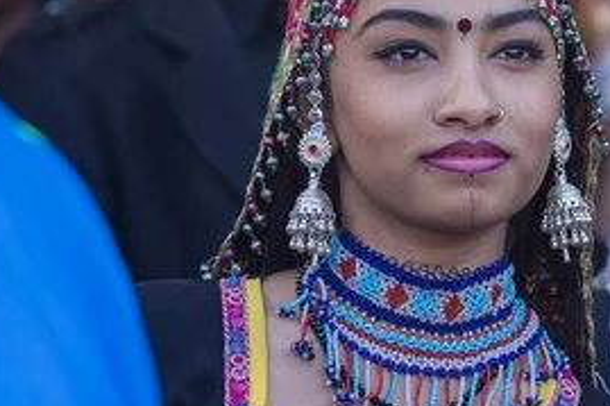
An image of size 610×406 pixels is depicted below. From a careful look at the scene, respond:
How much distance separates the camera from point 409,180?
2.57 metres

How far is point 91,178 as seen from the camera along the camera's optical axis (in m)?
3.87

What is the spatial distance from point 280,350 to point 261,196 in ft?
0.85

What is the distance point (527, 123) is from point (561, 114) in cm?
14

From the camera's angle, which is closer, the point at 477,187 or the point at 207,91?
the point at 477,187

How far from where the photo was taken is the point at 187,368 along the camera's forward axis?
8.59 feet

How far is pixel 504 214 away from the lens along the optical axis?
2.59 m

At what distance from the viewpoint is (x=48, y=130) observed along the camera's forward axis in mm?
3955

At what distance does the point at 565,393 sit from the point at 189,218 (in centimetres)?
128

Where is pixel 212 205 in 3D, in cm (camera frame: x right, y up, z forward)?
(-18, 0, 380)

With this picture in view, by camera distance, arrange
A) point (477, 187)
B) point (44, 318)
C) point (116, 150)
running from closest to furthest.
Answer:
1. point (44, 318)
2. point (477, 187)
3. point (116, 150)

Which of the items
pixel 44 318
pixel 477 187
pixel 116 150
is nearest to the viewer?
pixel 44 318

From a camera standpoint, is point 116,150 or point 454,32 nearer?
point 454,32

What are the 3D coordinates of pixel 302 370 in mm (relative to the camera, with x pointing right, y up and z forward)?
(-3, -228, 2658)

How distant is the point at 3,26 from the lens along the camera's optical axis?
518 centimetres

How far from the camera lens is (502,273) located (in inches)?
106

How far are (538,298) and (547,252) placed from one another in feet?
0.23

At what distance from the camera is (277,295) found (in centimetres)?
274

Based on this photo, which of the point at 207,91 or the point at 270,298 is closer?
the point at 270,298

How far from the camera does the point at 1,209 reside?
1.49 metres

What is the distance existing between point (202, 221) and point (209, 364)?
3.91 ft

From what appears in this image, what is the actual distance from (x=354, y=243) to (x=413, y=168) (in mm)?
165

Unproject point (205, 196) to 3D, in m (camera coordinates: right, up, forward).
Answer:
(-0.19, 0.01, 3.81)
